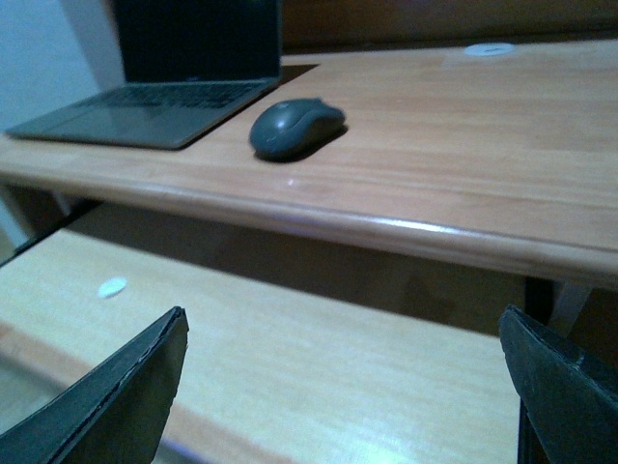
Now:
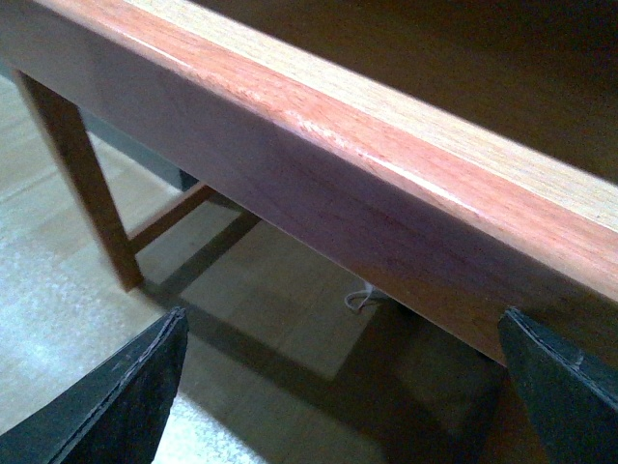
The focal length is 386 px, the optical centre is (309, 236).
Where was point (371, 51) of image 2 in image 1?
[269, 263]
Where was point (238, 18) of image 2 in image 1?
[200, 265]
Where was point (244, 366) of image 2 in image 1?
out of view
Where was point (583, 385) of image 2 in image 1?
on the gripper
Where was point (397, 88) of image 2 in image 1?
[282, 284]
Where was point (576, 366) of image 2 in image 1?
on the gripper
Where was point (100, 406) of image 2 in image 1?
on the gripper
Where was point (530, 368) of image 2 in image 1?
on the gripper
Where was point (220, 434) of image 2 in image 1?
out of view
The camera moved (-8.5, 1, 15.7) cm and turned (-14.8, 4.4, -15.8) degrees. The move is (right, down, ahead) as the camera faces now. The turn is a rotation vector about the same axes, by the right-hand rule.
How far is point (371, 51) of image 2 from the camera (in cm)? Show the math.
Match in image 1: (269, 263)
Lens distortion: small
With the camera's turn undone = (269, 263) rotated by (14.8, -4.4, 15.8) degrees = (246, 147)
Parallax in x = 246 - 371 = -125 px
Pixels from centre = 246 - 309 = -63 px
Depth = (focal length * move right - pixels from centre * move ahead) / parallax = (386 * (-8.5) - (-63) * 15.7) / (-125) = (-3281 - (-989.1)) / (-125) = -2291.9 / (-125) = 18.3 cm
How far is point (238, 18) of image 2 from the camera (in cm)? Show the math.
Match in image 1: (200, 265)
Lens distortion: small
With the camera's turn undone = (200, 265) rotated by (14.8, -4.4, 15.8) degrees = (174, 128)
Parallax in y = 128 - 18 = 110 px
Pixels from centre = 128 - 236 = -108 px
Depth = (focal length * move down - pixels from centre * move ahead) / parallax = (386 * 1 - (-108) * 15.7) / 110 = (386 - (-1695.6)) / 110 = 2081.6 / 110 = 18.9 cm
